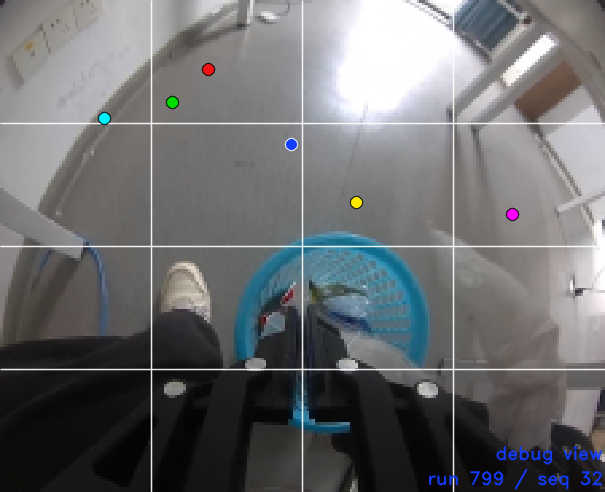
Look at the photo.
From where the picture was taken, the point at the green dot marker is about 59.4 centimeters away.
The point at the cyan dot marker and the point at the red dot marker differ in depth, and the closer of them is the point at the cyan dot marker.
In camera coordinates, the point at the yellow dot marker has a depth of 64.9 centimeters.
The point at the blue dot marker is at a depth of 64.7 centimeters.
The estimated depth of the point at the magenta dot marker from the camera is 86.2 centimeters.
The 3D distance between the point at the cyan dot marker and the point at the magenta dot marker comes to 153.3 centimeters.
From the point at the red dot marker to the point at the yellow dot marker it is 63.9 centimeters.
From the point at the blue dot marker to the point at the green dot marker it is 37.7 centimeters.
